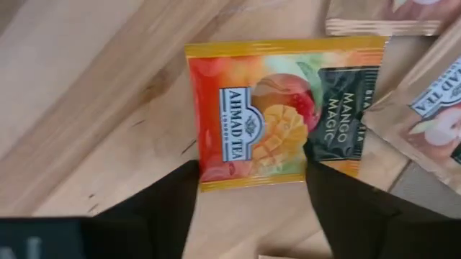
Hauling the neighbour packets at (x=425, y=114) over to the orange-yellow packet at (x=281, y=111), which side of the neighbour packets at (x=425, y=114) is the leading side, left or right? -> Left
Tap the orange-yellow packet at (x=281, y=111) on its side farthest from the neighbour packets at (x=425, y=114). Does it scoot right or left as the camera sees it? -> Right
